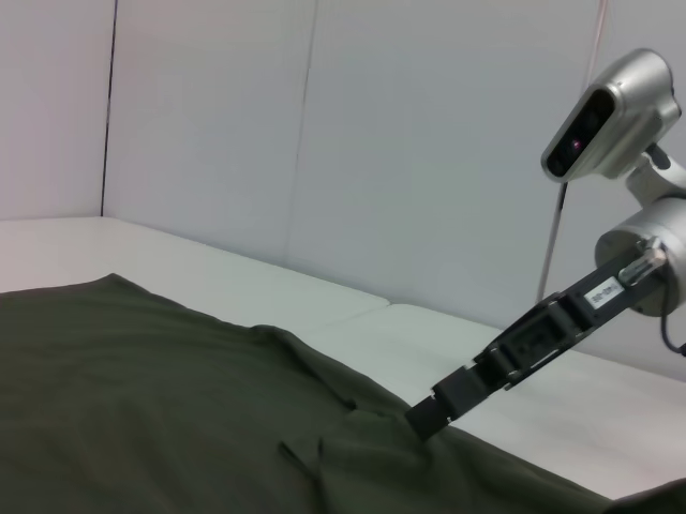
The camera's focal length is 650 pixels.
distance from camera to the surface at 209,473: 39 cm
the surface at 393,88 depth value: 88 cm
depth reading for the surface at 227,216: 105 cm
